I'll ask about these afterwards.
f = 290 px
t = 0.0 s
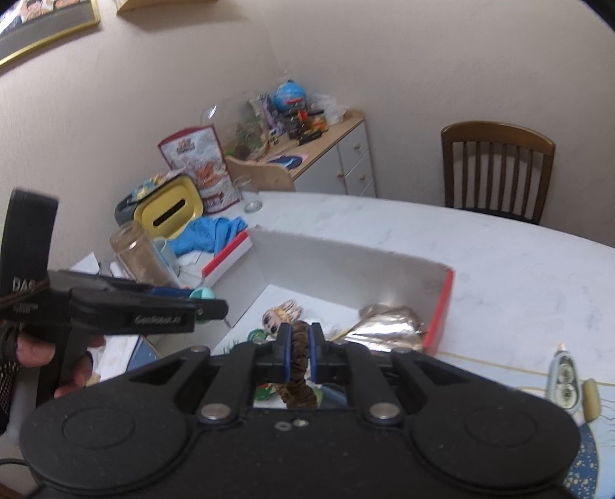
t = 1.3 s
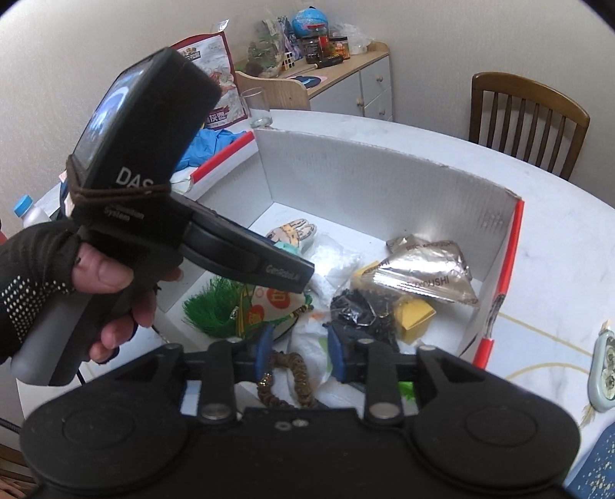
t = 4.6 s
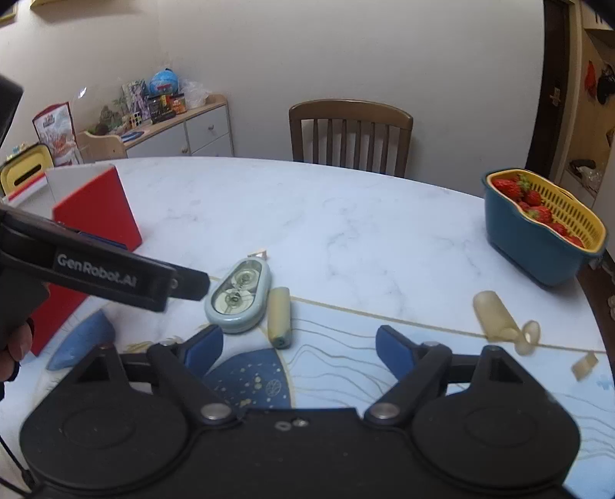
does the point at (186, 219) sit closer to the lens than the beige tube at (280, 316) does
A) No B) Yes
A
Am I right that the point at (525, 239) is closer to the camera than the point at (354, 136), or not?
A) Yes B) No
A
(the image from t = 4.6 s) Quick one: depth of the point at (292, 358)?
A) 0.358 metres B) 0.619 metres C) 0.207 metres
C
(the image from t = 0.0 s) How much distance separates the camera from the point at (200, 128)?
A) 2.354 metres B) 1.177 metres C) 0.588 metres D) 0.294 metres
C
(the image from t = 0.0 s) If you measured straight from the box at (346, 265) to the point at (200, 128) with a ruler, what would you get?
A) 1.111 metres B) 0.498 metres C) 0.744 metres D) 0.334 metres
B
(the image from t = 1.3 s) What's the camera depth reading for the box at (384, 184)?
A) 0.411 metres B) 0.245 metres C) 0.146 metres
B
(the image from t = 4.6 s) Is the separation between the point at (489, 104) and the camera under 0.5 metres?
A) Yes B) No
B
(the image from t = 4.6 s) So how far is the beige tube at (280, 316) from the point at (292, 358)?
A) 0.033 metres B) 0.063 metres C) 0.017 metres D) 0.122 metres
A
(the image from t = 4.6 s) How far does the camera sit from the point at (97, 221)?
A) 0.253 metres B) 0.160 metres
A
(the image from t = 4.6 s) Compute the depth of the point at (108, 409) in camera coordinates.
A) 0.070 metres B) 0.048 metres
B
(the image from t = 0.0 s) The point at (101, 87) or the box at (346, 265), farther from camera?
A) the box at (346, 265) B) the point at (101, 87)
B
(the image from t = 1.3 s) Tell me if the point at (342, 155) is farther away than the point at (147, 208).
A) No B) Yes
B
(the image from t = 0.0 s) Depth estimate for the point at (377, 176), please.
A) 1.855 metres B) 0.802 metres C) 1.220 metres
C
